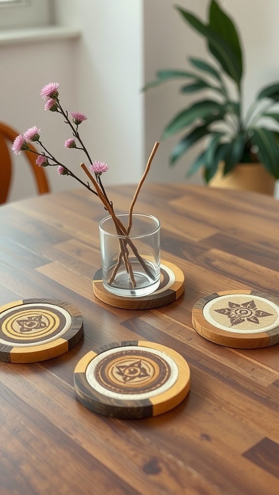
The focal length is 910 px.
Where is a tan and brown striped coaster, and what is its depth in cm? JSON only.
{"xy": [131, 379], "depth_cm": 87.5}
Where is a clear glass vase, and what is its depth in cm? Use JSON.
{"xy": [131, 254], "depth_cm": 101.8}
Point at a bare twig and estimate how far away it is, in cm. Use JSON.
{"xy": [140, 186], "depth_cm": 100.6}
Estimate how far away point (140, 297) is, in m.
1.016
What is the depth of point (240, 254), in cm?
113.5
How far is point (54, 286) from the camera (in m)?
1.059
